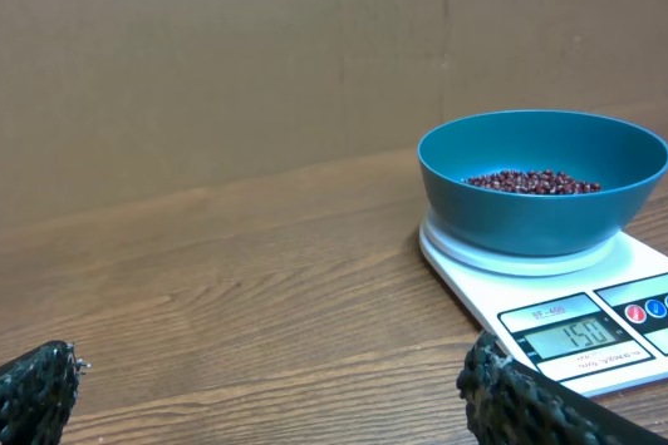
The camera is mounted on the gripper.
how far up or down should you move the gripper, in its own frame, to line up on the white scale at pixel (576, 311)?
down: 10.5 cm
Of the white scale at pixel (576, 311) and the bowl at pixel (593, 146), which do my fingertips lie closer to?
the white scale
